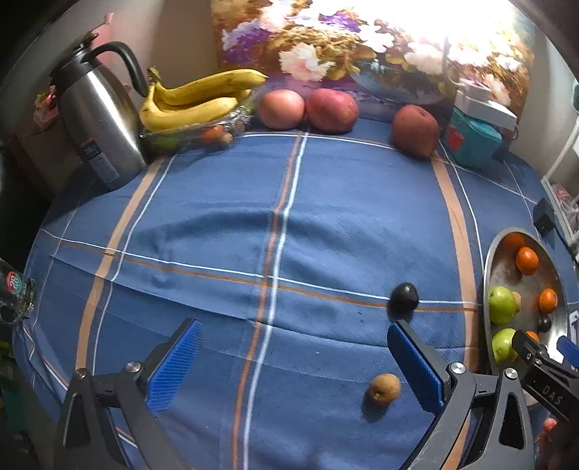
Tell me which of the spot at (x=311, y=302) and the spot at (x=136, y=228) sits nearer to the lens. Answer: the spot at (x=311, y=302)
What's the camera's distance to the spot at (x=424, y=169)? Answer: about 25.8 cm
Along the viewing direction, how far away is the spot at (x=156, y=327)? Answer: about 18.3 cm
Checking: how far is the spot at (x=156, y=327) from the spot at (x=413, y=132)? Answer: about 38.9 cm
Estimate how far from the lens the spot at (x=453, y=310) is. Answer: about 17.4 cm
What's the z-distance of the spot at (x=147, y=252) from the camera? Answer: about 22.1 cm
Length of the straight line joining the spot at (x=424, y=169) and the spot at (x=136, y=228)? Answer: about 40.0 cm
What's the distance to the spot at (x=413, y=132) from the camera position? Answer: about 23.9 cm
